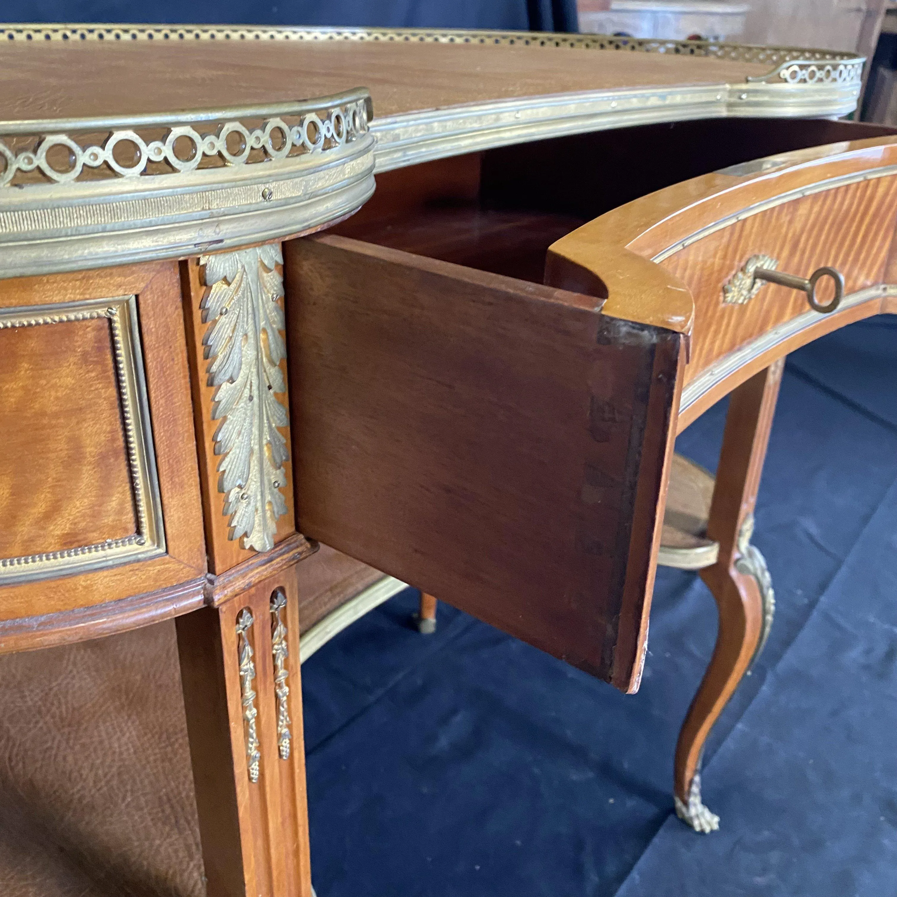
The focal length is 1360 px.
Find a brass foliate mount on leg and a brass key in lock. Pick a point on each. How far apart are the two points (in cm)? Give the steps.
Brass foliate mount on leg: pixel (280, 672), depth ≈ 76.5 cm
Brass key in lock: pixel (807, 284), depth ≈ 81.5 cm
Difference across the image ≈ 38.3 cm
Depth difference = 81.5 − 76.5 = 5.0 cm
Straight-line distance = √(difference across the image² + depth difference²) = √(38.3² + 5.0²) = 38.6 cm
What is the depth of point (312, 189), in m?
0.64
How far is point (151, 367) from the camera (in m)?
0.63
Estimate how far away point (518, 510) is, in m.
0.63
